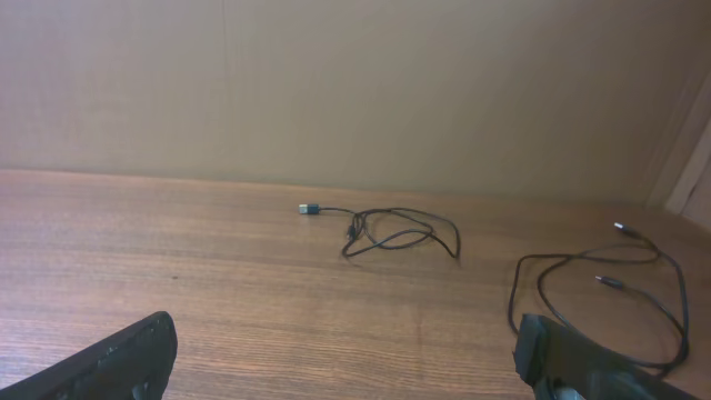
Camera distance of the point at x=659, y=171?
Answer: Close to 61.4 centimeters.
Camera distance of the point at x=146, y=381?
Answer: Close to 8.2 centimeters.
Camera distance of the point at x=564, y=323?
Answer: Close to 36.2 centimeters.
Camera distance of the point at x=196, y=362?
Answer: Close to 29.9 centimeters.
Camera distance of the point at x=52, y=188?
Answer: Close to 58.4 centimeters.
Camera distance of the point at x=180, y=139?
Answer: Close to 62.5 centimeters.
